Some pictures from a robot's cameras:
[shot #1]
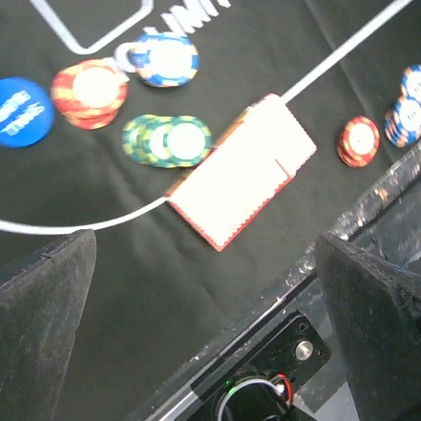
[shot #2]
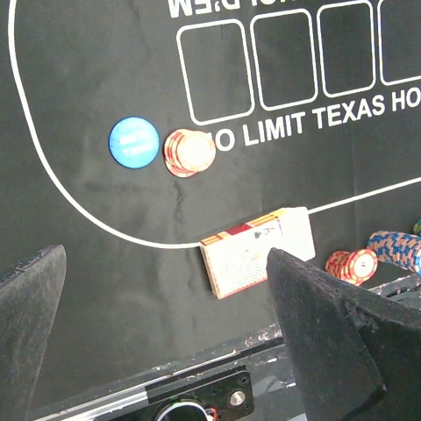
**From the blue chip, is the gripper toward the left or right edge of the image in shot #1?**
right

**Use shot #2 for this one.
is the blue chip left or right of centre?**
left

